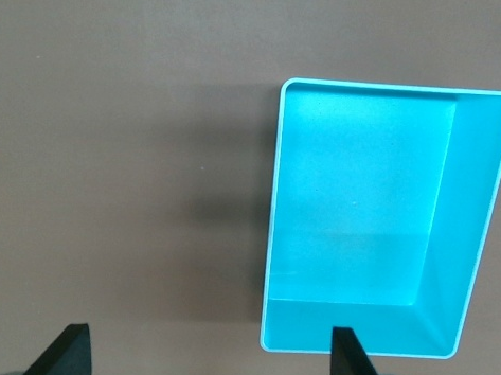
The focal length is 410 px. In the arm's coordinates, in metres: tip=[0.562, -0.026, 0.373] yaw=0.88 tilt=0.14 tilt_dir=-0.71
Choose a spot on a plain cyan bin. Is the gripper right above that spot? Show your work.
Plain cyan bin: pixel (389, 171)
Where the gripper would land: (231, 159)
Error right in the image ≈ 0.204 m
Error up in the image ≈ -0.017 m
Image right, in the arm's axes = (cos(yaw), sin(yaw)) = (cos(0.88), sin(0.88)) = (0.637, 0.771)
Image up, in the arm's axes = (-sin(yaw), cos(yaw)) = (-0.771, 0.637)
Move = error right · image right + error up · image up = 0.204 · (0.637, 0.771) + (-0.017) · (-0.771, 0.637) = (0.143, 0.146) m
Goal = tip + move = (0.562, -0.026) + (0.143, 0.146) = (0.705, 0.120) m
Length of the move = √(0.143² + 0.146²) = 0.204 m
Lined up (within 0.02 m)? 0.204 ≥ 0.02, so no
